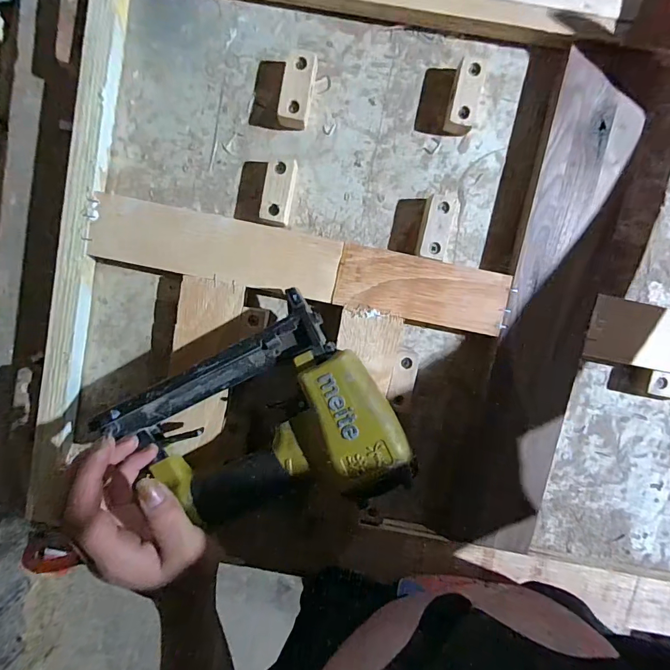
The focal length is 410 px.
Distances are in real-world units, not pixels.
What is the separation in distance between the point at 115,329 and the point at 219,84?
22.2cm

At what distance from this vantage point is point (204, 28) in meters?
0.332

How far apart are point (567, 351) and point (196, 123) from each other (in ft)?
1.181

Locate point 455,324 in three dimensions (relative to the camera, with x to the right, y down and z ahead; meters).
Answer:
(0.100, -0.009, 0.342)

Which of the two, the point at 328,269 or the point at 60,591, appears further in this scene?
the point at 60,591

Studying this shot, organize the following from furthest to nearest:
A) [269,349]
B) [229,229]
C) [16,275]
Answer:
1. [16,275]
2. [229,229]
3. [269,349]

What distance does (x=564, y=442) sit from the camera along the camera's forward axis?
1.216ft

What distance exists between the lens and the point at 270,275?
34.0 centimetres

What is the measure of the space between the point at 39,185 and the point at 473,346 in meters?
0.411

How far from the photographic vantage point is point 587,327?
33.8 cm

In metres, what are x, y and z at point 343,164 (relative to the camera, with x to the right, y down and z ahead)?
(0.007, -0.143, 0.345)

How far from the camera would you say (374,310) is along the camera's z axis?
33.8 centimetres

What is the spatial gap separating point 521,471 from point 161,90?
17.29 inches

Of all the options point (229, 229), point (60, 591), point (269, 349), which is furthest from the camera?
point (60, 591)

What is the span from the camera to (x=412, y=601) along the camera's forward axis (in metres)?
0.269

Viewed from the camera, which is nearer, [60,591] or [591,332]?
[591,332]

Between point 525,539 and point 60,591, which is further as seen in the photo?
point 60,591

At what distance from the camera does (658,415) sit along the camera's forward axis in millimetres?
367

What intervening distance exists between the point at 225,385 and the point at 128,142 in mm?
218

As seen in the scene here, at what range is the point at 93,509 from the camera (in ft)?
0.783

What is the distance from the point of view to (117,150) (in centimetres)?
34.1

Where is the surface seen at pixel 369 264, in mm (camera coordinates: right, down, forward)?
(28, -57, 335)

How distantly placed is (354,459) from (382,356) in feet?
0.300
